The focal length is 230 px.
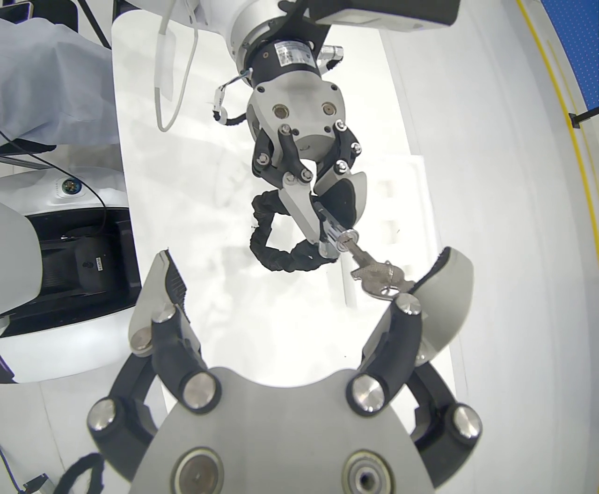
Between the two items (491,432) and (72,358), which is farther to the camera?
(491,432)

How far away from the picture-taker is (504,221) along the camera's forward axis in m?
1.415

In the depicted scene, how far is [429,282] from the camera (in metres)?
0.082

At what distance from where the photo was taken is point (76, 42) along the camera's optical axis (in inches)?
14.85

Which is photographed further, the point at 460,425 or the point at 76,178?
the point at 76,178

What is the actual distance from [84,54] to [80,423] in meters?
1.281

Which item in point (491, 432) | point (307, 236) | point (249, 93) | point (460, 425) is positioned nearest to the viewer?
point (460, 425)

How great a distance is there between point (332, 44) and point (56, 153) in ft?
3.803

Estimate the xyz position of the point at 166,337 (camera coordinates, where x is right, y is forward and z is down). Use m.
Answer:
(-0.042, 0.072, 0.034)

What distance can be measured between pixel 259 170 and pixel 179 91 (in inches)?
15.30

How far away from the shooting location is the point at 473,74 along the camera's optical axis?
4.945ft

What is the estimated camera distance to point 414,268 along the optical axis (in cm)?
46.7

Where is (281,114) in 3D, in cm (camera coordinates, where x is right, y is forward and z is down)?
(-0.9, 16.2, -9.0)

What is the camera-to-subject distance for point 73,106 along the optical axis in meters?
0.429

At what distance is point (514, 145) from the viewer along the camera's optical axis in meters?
1.532

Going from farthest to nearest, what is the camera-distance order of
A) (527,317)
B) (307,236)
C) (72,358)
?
(527,317) → (72,358) → (307,236)

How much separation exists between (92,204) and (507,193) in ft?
7.340

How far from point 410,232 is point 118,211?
76.9cm

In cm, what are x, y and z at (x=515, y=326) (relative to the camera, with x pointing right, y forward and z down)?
(147.1, 133.8, 59.4)

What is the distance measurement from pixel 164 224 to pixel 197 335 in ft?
0.677

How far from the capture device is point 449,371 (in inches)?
19.82

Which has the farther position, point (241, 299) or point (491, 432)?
point (491, 432)

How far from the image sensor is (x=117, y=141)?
1.751 feet
